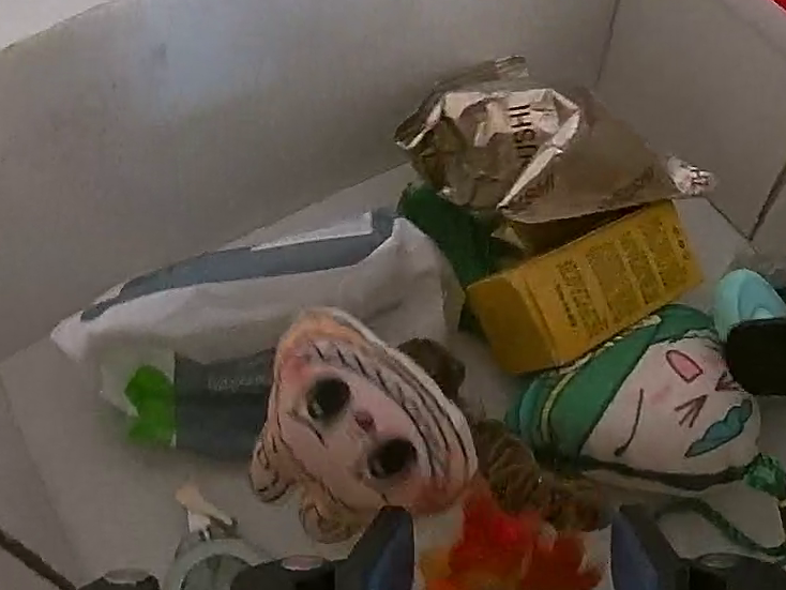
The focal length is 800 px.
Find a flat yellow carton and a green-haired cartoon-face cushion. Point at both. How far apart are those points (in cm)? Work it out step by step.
Flat yellow carton: at (587, 290), depth ≈ 23.0 cm
Green-haired cartoon-face cushion: at (646, 403), depth ≈ 21.0 cm
Offset in the image plane ≈ 3.4 cm
Depth offset = 23.0 - 21.0 = 2.0 cm
Total distance = √(offset in the image plane² + depth offset²) = √(3.4² + 2.0²) = 3.9 cm
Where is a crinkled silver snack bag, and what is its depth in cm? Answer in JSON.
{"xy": [523, 146], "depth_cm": 22.5}
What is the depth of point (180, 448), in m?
0.21
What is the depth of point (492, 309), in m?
0.23
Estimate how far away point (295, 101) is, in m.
0.24
